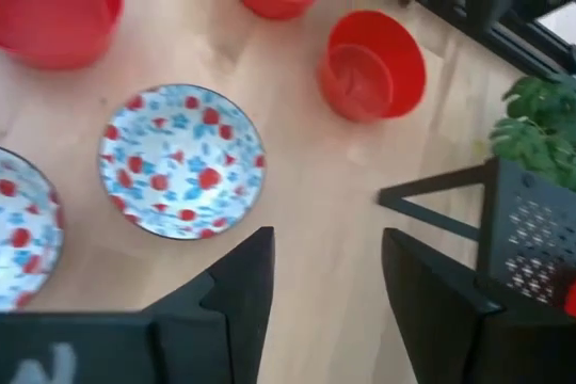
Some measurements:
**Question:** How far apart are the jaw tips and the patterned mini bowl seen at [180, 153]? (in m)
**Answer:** 0.230

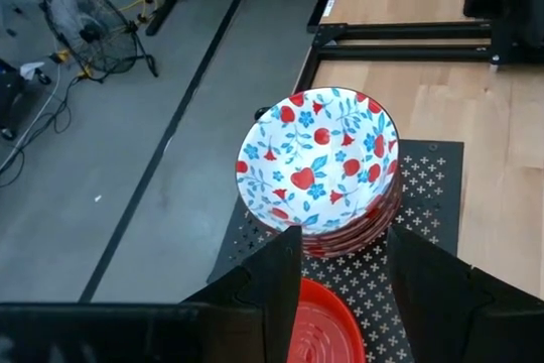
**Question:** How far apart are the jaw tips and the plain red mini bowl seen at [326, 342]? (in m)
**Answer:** 0.177

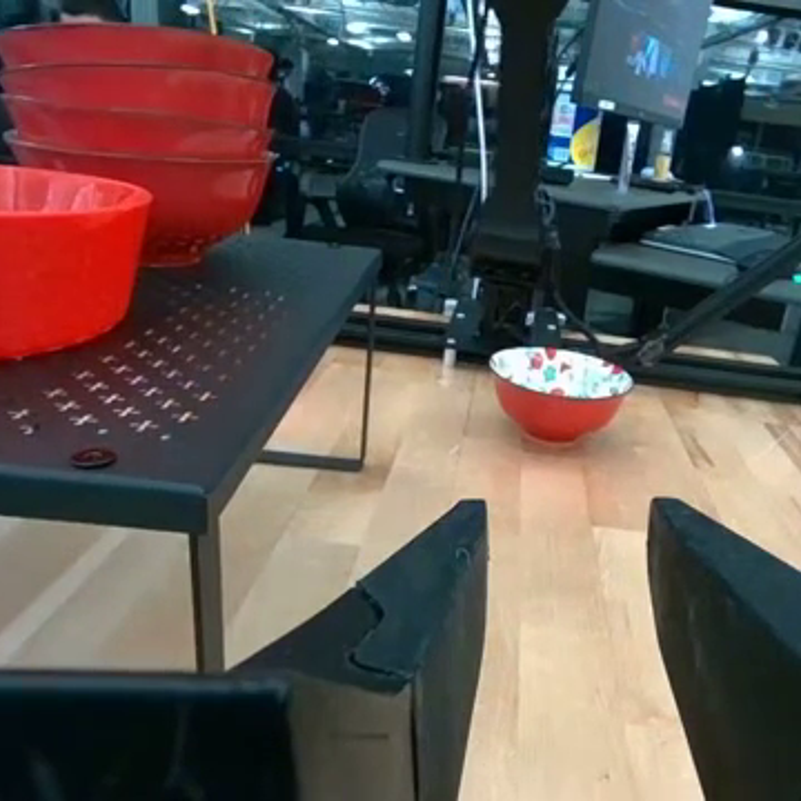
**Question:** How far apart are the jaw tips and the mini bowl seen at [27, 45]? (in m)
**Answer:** 0.333

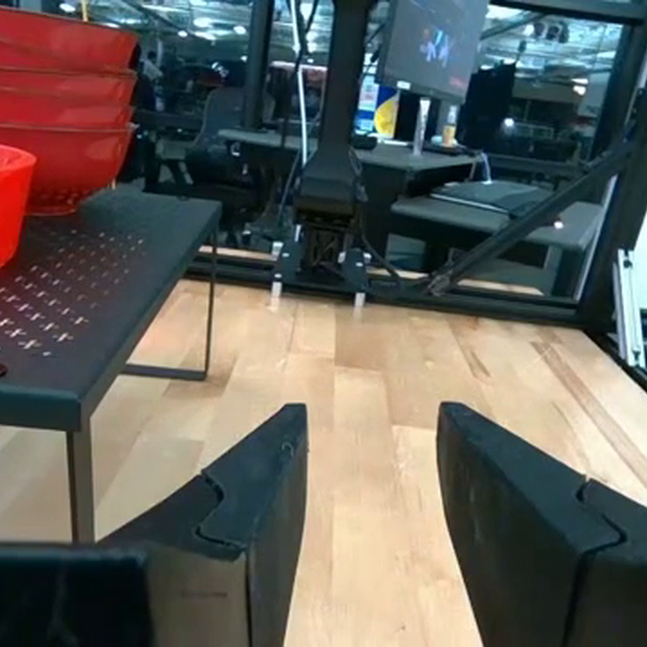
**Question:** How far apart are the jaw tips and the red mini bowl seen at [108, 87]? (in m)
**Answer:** 0.302

